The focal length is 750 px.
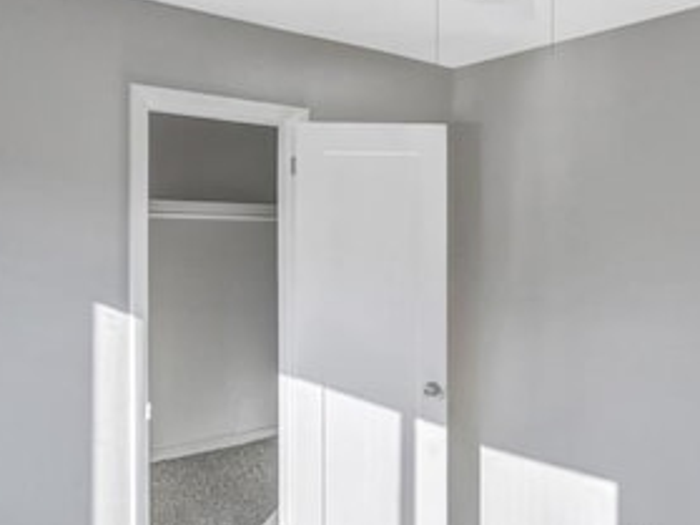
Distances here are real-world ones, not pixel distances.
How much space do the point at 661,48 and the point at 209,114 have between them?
172cm

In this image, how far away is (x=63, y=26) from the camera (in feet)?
8.49

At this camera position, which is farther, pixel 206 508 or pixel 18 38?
pixel 206 508

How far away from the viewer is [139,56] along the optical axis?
2746 millimetres

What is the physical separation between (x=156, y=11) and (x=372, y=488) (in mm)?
2040

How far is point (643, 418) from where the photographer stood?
2.88 m

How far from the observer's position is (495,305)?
3488 mm

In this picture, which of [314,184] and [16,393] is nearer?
[16,393]

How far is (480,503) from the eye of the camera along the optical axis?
3554 millimetres

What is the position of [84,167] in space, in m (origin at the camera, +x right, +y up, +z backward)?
(-0.90, 0.32, -2.61)

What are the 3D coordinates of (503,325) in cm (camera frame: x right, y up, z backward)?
(71, -30, -346)

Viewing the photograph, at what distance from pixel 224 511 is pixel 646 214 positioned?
263 cm

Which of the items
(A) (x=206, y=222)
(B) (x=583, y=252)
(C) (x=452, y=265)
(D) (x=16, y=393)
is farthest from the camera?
(A) (x=206, y=222)

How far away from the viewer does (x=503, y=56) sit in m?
3.49

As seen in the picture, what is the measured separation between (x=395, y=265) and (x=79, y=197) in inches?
50.0

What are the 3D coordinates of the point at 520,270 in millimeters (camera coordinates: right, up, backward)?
(770, -41, -3378)

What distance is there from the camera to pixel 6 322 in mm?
2430

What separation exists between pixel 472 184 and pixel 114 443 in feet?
6.52

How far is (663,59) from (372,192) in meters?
1.22

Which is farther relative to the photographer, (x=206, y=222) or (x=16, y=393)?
(x=206, y=222)

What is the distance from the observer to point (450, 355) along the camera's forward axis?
3671mm

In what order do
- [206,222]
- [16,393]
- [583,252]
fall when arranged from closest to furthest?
1. [16,393]
2. [583,252]
3. [206,222]

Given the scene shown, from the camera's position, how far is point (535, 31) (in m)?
3.13
